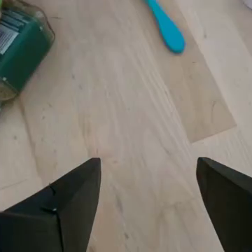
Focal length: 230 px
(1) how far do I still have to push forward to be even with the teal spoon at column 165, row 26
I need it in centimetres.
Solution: 15.6 cm
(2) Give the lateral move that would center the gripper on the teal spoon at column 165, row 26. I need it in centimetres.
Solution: right 2.9 cm
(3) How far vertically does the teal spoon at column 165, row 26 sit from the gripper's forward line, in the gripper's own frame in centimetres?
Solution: up 7.1 cm
